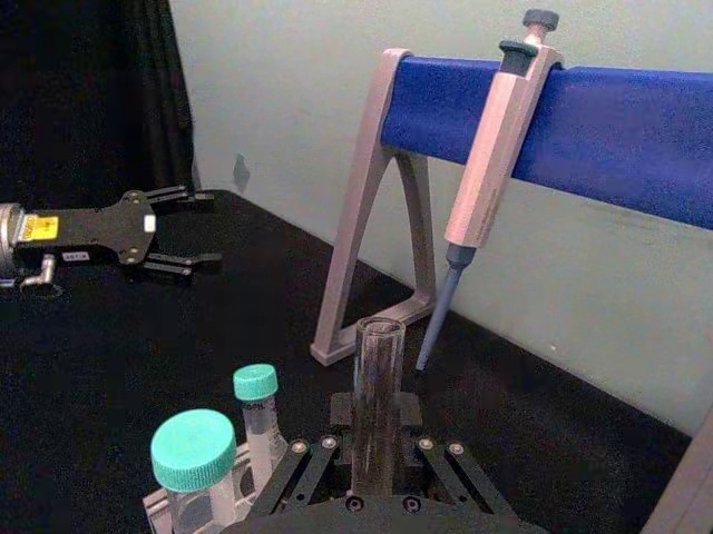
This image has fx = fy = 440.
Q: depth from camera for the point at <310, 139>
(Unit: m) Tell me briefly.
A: 0.632 meters, roughly.
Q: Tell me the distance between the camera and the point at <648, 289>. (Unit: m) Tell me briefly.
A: 0.349 meters.
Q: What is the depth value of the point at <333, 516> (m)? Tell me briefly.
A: Looks like 0.097 meters.
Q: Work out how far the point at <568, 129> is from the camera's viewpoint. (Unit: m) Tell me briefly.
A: About 0.246 meters from the camera.
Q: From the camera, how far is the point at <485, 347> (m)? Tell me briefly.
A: Roughly 0.448 meters.
